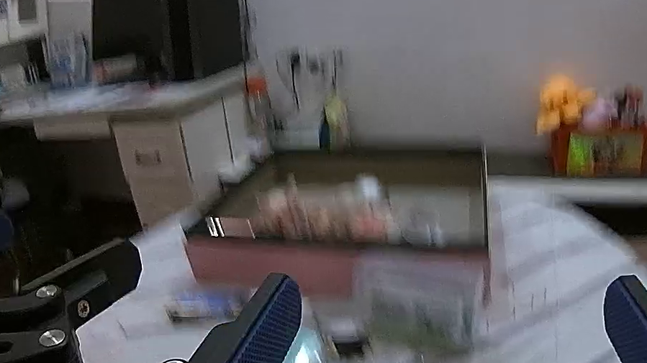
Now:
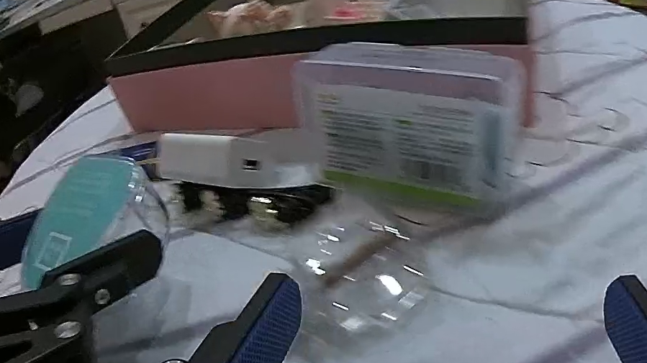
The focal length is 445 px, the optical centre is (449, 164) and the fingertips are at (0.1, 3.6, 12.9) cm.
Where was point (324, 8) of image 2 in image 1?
[351, 216]
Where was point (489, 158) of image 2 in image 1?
[466, 322]
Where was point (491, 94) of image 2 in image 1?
[467, 289]
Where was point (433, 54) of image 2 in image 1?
[431, 262]
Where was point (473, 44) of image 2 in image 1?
[454, 254]
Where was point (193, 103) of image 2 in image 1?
[250, 269]
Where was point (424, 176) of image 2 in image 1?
[428, 329]
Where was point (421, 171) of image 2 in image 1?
[426, 326]
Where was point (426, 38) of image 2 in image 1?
[425, 255]
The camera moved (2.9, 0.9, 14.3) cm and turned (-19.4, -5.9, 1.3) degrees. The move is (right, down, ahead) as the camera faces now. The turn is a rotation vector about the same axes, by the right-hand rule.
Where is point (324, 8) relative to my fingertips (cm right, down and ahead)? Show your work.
In image 1: (351, 216)
Lens distortion: too large to triangulate
Depth ≈ 26.7 cm
Right of the camera ≈ -8.0 cm
Down from the camera ≈ -10.0 cm
Offset = (right, down, depth) − fingertips = (-8.0, -10.0, 26.7) − (0.1, 3.6, 12.9) = (-8.1, -13.6, 13.8) cm
If I closed now, would that point be between the fingertips? no
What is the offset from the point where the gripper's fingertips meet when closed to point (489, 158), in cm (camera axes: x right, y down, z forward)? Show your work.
In image 1: (466, 322)
Lens distortion: too large to triangulate
Depth ≈ 15.6 cm
Right of the camera = (x − centre x) × depth ÷ focal length = (489 − 449) × 15.6 ÷ 445 = 1.4 cm
Down from the camera = (y − centre y) × depth ÷ focal length = (158 − 164) × 15.6 ÷ 445 = -0.2 cm
Offset = (right, down, depth) − fingertips = (1.4, -0.2, 15.6) − (0.1, 3.6, 12.9) = (1.3, -3.8, 2.7) cm
If I closed now, would that point be between the fingertips? no
